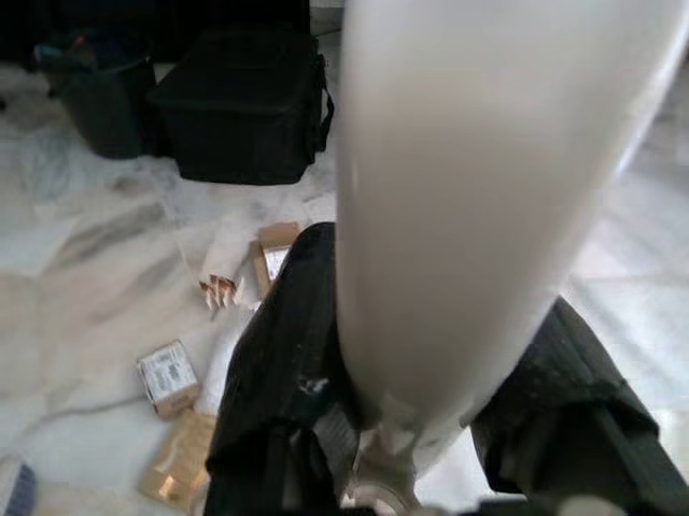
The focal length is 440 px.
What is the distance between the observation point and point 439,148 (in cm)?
5.7

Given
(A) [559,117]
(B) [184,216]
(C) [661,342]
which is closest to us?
(A) [559,117]

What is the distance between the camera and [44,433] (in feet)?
2.569

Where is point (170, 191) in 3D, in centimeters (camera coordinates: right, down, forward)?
(-47.4, -16.9, 118.8)

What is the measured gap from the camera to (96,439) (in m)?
0.776

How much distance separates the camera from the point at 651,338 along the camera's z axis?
924 mm

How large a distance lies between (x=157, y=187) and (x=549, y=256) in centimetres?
127.1

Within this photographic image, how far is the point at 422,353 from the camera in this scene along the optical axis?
72 millimetres

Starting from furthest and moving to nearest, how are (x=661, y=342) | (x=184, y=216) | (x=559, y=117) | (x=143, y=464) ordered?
(x=184, y=216), (x=661, y=342), (x=143, y=464), (x=559, y=117)

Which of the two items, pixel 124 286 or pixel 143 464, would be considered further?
pixel 124 286

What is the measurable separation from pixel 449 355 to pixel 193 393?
2.701 feet

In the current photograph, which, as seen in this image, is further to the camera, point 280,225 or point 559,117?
point 280,225

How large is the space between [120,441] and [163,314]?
26.0 centimetres

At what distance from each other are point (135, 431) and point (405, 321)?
86.9cm

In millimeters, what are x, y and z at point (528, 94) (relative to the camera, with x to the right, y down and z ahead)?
(23, -20, 54)

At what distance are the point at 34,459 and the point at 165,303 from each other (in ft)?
1.141

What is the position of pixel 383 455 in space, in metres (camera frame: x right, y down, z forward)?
(0.007, 0.037, 0.079)

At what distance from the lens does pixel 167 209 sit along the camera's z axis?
1.144 m

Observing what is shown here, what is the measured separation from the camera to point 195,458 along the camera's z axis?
741 mm

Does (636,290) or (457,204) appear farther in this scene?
(636,290)

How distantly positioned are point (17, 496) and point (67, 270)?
18.65 inches

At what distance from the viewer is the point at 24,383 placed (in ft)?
2.746

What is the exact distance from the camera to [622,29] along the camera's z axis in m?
0.052
